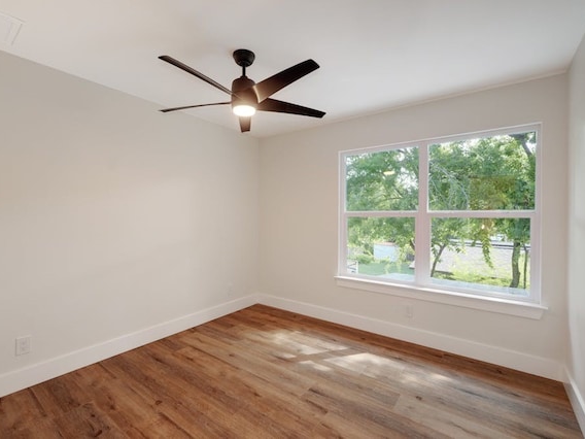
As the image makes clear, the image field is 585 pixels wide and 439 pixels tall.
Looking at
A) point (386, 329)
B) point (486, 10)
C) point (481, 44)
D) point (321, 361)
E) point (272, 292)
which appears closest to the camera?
point (486, 10)

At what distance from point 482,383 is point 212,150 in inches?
140

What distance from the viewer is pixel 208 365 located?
8.15 ft

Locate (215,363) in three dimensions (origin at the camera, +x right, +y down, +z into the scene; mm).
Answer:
(-693, 1290, 2521)

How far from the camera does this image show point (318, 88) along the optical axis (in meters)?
2.59

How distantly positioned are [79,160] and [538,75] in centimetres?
389

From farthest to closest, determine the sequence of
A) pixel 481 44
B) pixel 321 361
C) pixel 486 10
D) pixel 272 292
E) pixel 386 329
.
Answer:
1. pixel 272 292
2. pixel 386 329
3. pixel 321 361
4. pixel 481 44
5. pixel 486 10

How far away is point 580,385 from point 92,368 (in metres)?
3.65

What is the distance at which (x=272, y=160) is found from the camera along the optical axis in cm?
411

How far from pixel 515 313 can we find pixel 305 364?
1.86 m

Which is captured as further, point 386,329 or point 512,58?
point 386,329

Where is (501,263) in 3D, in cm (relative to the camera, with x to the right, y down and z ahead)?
(191, 40, 267)

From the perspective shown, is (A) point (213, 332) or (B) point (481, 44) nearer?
(B) point (481, 44)

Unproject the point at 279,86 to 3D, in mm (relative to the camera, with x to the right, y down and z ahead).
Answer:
(-87, -874, 1853)

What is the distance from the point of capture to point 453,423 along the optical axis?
73.2 inches

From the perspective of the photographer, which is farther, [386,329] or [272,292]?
[272,292]

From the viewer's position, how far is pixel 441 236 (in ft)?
9.63

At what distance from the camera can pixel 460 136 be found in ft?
9.18

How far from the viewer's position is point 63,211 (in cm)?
229

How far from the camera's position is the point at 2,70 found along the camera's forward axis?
1985mm

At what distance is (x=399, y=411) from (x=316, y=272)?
1902mm

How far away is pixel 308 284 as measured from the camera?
3.77 metres

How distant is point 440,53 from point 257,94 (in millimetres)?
1345
